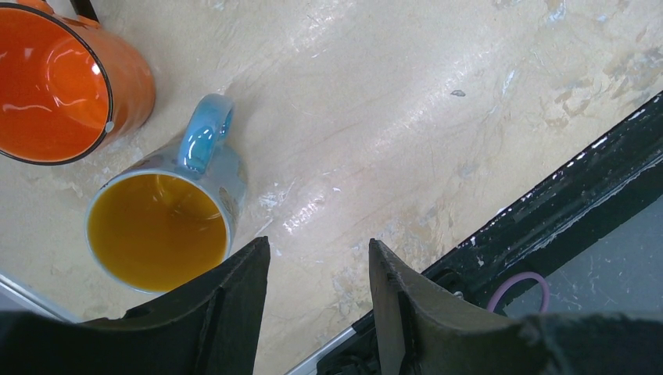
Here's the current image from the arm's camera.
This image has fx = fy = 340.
Compute the depth of the spot at 251,215 in camera coordinates.
A. 12.9 inches B. 40.0 inches C. 22.7 inches D. 7.3 inches
A. 12.9 inches
Is the upright blue mug at pixel 167,226 nearer to the point the photo was taken from than the spot at 234,205?
A. No B. Yes
A. No
Estimate the distance that separates the orange mug at pixel 55,86 and the upright blue mug at pixel 167,226.
A. 9.3 inches B. 5.5 inches
B. 5.5 inches
I'd like the distance from the camera to the spot at 143,169.
A. 7.4 inches B. 3.4 inches C. 1.6 inches
A. 7.4 inches
Tell me how far into the scene the orange mug at pixel 55,86 sits, measured from the camera.
A. 19.1 inches B. 10.2 inches C. 5.5 inches D. 2.9 inches
B. 10.2 inches
From the camera's point of view, is the spot at 466,156 or the spot at 230,283 farther away?
A. the spot at 466,156 B. the spot at 230,283
A. the spot at 466,156
